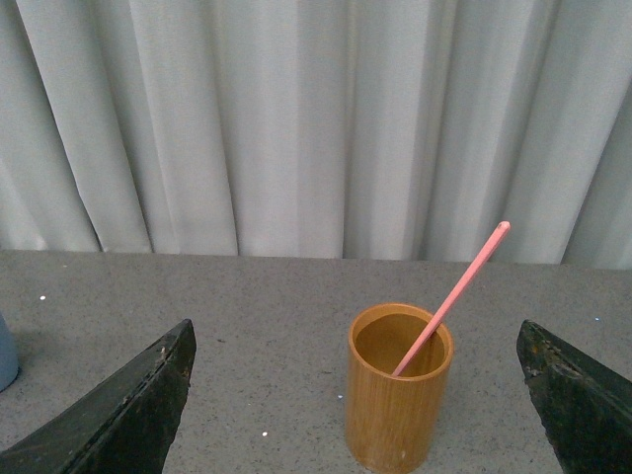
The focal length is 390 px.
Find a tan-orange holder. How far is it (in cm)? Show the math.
Pixel: (399, 386)
Edge pixels: (347, 386), (443, 390)
Size in the image = √((443 − 347)² + (390 − 386)²) = 96 px
Actual size ≈ 7.4 cm
Distance = focal length × actual size / size in the image = 390 × 7.4 / 96 = 30.1 cm
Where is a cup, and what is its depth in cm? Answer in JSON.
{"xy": [6, 354], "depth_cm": 41.6}
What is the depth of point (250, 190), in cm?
60.4
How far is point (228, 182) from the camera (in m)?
0.605
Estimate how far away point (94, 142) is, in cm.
53.7
